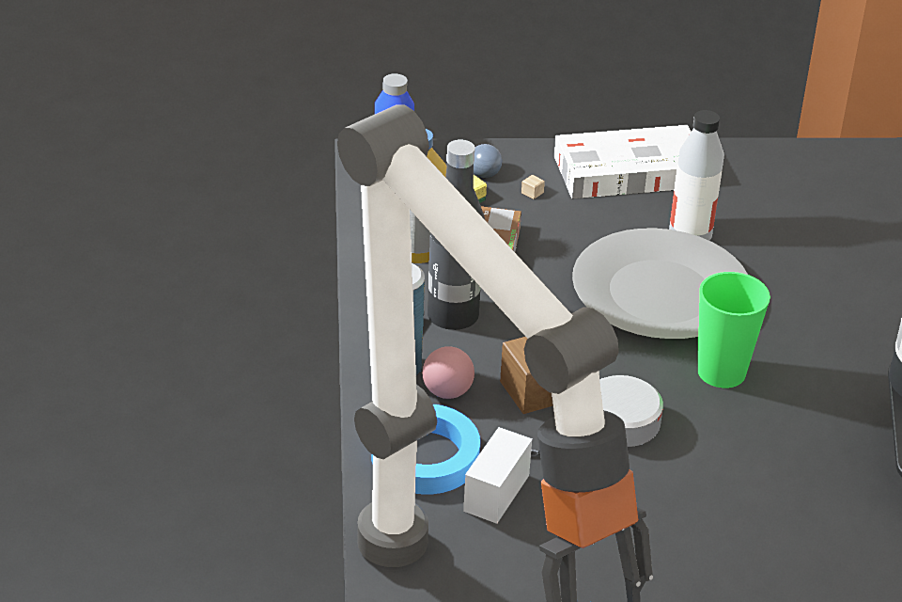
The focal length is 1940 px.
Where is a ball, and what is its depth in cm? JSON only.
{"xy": [448, 372], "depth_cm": 208.8}
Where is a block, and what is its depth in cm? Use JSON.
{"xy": [497, 475], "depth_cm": 195.9}
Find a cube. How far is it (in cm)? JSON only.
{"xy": [533, 186], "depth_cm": 241.4}
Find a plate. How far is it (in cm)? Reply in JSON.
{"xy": [649, 279], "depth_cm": 229.9}
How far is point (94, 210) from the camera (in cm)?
357.5
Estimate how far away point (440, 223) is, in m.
1.635
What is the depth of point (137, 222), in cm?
355.0
